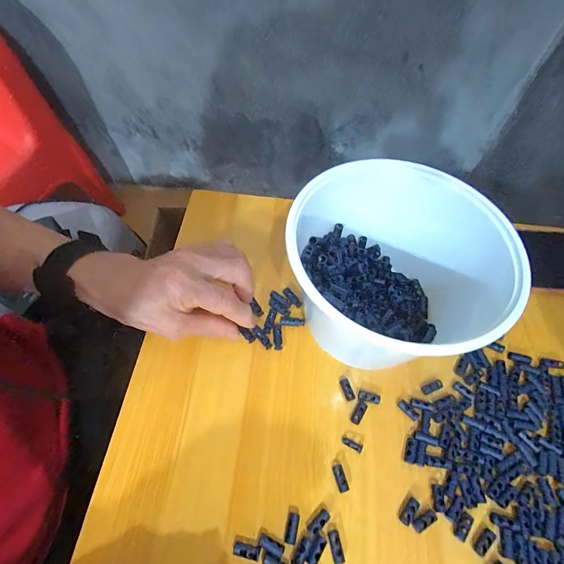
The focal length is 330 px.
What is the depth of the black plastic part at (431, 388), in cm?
29.3
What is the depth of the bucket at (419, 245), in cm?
27.8
